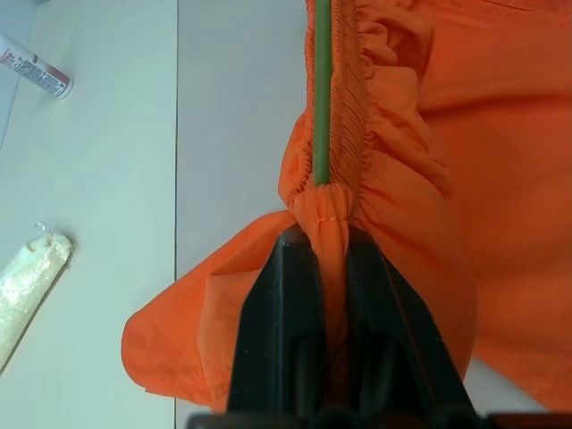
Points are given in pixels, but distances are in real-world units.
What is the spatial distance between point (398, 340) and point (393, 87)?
100mm

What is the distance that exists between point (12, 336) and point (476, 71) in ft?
1.63

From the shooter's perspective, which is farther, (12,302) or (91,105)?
(91,105)

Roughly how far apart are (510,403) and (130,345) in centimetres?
23.8

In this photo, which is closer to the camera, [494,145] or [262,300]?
[262,300]

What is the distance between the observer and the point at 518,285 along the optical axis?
0.18m

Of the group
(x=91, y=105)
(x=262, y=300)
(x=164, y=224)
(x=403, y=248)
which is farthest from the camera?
(x=91, y=105)

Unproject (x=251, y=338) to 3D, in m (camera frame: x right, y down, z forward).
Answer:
(-0.006, 0.022, 0.062)

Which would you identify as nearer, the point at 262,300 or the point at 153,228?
the point at 262,300

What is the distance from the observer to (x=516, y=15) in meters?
0.23

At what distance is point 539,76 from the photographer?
208mm

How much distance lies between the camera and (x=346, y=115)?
10.5cm

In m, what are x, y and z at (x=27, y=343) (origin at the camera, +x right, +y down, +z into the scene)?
(-0.280, 0.140, 0.375)

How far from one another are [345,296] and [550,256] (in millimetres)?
160

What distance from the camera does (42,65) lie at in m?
0.51

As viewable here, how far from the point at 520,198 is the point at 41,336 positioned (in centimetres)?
44.8

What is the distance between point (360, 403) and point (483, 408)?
0.16m

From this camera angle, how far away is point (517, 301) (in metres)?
0.17

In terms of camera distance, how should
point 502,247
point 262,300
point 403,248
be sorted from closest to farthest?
point 262,300 < point 403,248 < point 502,247

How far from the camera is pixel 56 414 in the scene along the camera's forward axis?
319 mm

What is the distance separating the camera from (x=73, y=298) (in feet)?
1.20

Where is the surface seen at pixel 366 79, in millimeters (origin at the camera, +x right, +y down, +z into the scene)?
(29, -48, 127)

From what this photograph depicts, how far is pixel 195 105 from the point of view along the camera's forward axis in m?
0.38
